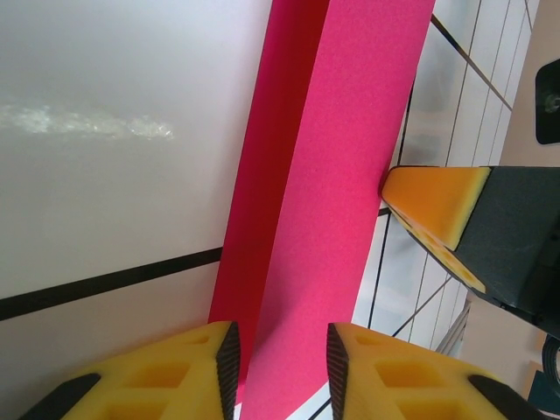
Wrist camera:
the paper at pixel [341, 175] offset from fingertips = right 2.0 cm; up 3.1 cm; forward 4.3 cm
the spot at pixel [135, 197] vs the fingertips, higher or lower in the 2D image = higher
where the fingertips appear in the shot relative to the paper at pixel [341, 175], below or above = below
